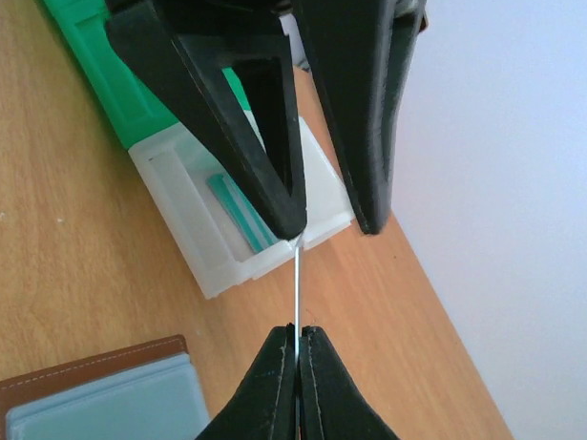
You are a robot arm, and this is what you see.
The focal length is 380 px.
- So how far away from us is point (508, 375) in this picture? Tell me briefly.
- The camera is separated from point (508, 375) by 58.1 cm.
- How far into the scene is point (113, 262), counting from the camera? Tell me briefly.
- From the viewpoint of this photo, point (113, 262) is 24.1 cm away.
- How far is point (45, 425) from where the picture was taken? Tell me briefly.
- Point (45, 425) lies at roughly 16.6 cm from the camera.
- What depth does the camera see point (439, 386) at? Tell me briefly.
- The depth of point (439, 386) is 48.0 cm.
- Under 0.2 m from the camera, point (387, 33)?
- Yes
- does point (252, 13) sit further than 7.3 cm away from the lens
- Yes
